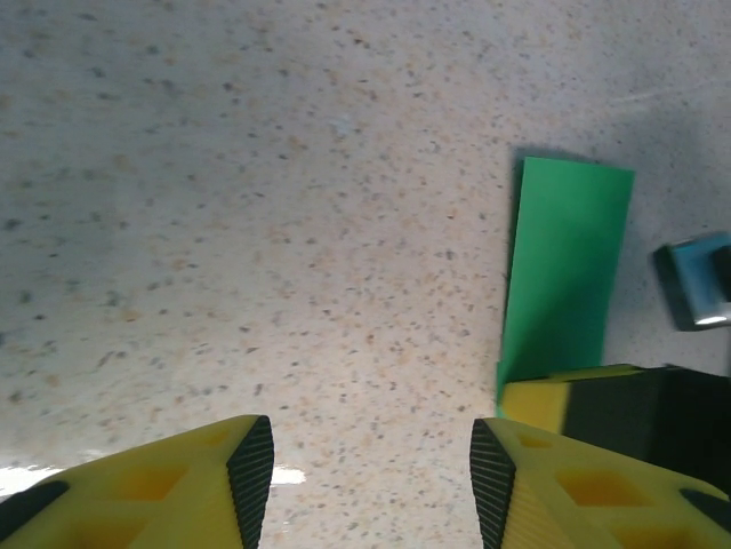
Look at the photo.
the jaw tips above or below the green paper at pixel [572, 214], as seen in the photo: below
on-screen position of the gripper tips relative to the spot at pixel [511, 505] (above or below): above
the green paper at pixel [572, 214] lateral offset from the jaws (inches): right by 4.2
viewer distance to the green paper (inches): 9.4
